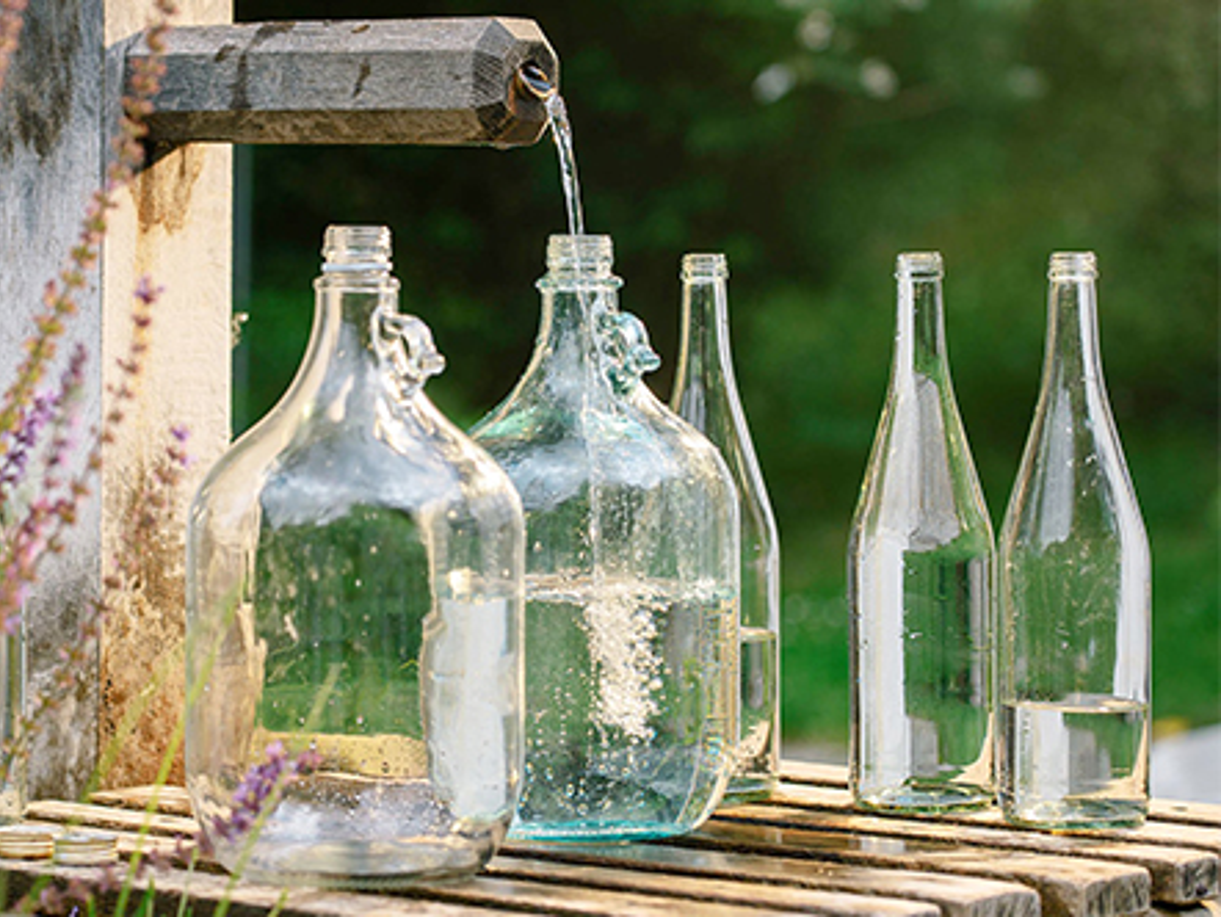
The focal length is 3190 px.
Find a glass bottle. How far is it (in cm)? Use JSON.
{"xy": [357, 614], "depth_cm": 169.1}
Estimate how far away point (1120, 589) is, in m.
1.853
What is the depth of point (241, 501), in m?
1.697
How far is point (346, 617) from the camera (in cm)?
169.2
